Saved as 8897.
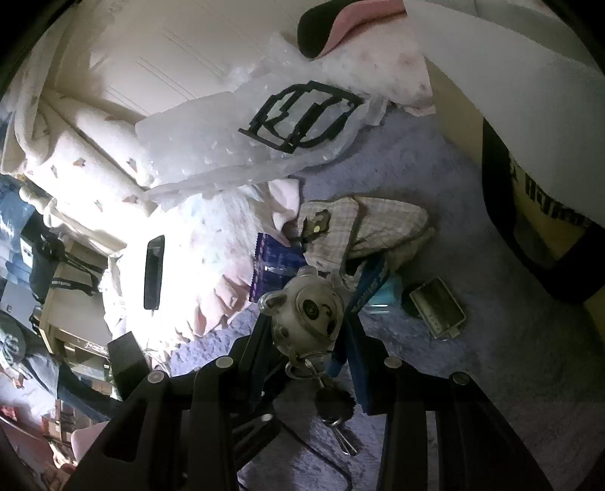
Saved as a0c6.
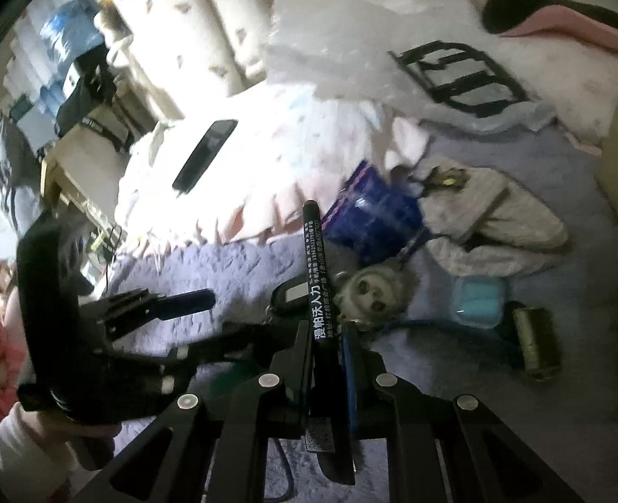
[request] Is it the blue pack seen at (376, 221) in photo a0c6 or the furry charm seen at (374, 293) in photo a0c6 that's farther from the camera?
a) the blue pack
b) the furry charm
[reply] a
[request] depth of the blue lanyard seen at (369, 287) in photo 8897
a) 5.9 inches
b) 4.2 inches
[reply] a
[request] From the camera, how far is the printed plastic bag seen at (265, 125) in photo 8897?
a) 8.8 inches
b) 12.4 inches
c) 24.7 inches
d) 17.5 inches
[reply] b
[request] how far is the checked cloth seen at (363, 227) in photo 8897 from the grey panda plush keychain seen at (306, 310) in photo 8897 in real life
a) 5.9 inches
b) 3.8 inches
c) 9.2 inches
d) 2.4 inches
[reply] b
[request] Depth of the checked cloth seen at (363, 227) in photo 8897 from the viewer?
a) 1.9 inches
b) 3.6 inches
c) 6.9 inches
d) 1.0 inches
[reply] c
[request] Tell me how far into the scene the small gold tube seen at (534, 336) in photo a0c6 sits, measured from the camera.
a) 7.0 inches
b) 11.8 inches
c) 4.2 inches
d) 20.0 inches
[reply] c
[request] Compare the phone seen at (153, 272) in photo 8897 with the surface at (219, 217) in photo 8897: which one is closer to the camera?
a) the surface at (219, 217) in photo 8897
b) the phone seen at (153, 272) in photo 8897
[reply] a
